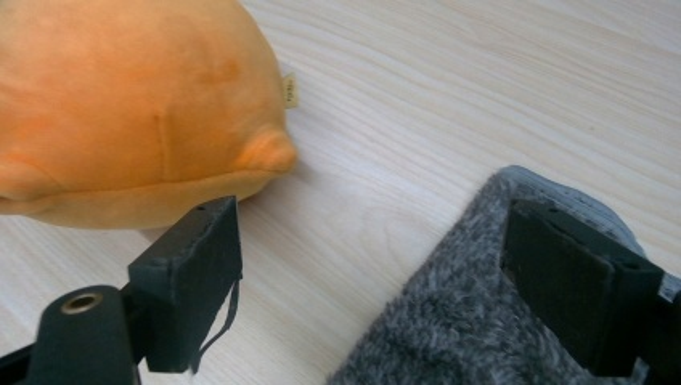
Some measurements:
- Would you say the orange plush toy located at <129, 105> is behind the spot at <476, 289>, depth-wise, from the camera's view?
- no
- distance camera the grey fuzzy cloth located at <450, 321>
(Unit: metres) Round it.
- 0.15 m
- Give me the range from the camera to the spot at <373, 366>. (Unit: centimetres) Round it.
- 15 cm
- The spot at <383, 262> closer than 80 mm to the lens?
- no
